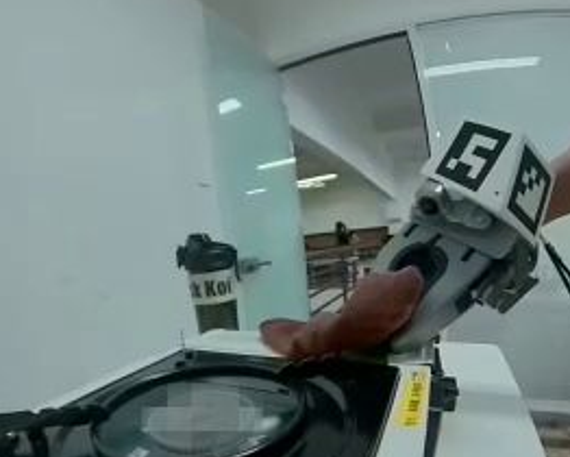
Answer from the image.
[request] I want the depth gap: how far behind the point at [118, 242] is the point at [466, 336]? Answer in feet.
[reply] 2.4 ft
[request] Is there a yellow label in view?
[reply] Yes, there is.
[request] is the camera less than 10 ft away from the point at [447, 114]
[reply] yes
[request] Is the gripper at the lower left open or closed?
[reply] It's hard to tell, because only a dark part shows at the lower left edge.
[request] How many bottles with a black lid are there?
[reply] There is one bottle with a black lid.
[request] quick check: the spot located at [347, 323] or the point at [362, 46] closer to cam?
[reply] the spot located at [347, 323]
